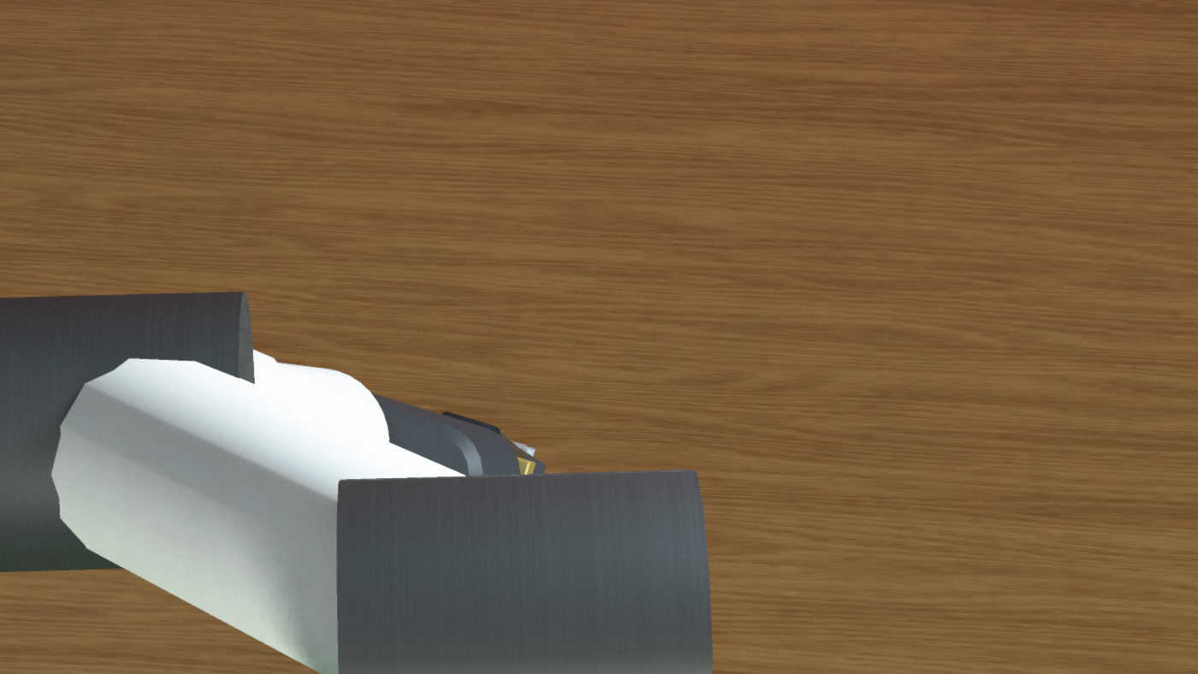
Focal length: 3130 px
Query: farther from camera: the surface at (x=258, y=481) or the surface at (x=88, y=254)?
Result: The surface at (x=88, y=254).
Query: how far apart the surface at (x=943, y=523) and the surface at (x=812, y=541)
A rough figure will do.
Result: About 9 cm.
Query: Judge whether the surface at (x=715, y=572) lies more than 500 cm away from the camera. Return a boolean.
Result: False
